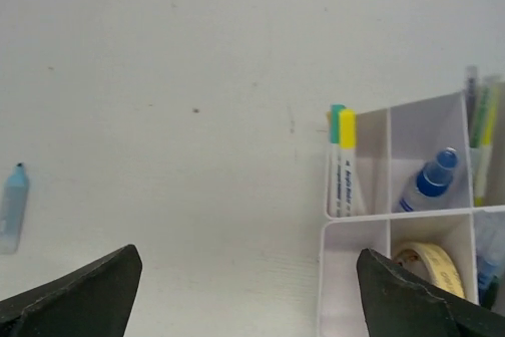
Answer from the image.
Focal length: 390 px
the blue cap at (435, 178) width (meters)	0.022
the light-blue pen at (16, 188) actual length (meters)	0.103
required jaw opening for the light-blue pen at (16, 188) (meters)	0.027
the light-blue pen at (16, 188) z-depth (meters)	0.430
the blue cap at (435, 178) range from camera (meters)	0.268
